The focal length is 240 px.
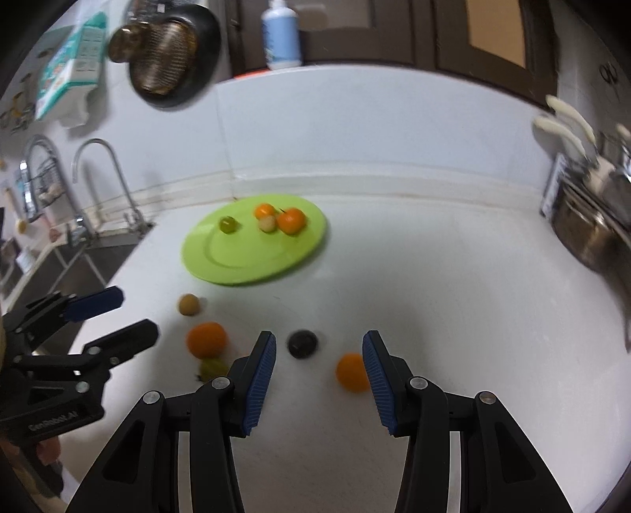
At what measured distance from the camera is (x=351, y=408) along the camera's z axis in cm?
17.8

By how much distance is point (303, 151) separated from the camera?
0.409 meters

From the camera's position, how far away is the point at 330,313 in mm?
252

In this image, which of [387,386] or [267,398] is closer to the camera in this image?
[387,386]

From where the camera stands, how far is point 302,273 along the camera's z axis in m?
0.299

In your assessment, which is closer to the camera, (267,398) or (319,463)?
(319,463)

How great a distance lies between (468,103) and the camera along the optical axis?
0.295 metres

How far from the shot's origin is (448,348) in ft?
0.683

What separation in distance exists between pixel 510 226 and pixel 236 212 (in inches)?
20.37

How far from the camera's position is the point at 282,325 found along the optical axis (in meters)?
0.244

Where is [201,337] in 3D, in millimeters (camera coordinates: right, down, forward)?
(-108, 61, 199)

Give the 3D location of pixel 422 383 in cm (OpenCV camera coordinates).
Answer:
(3.7, 4.0, 7.4)

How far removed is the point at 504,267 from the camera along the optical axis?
28.2 cm

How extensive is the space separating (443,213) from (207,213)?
454 mm

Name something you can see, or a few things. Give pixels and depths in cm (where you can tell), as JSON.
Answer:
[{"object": "dark fruit", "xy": [302, 343], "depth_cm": 20.4}, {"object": "tan fruit", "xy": [188, 304], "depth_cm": 24.7}, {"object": "soap bottle", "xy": [281, 35]}, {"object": "pan", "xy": [165, 59]}, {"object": "green fruit", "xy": [213, 367], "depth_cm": 18.8}, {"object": "green plate", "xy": [236, 268], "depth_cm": 30.1}]

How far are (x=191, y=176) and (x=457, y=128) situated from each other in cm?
54.5

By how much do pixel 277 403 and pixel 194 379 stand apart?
88 millimetres
